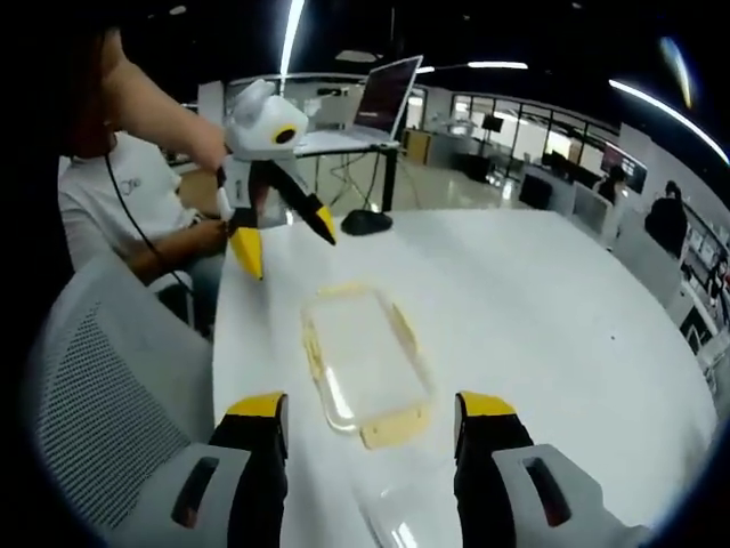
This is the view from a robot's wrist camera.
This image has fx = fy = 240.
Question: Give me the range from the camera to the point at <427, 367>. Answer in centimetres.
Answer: 24.2 cm

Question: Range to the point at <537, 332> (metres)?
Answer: 0.284 m

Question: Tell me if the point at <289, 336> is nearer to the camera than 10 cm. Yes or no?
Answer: no

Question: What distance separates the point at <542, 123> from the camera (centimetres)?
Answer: 299.6 cm

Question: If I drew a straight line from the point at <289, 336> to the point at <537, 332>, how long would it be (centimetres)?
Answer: 33.8 cm

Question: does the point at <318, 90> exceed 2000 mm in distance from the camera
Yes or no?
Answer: yes

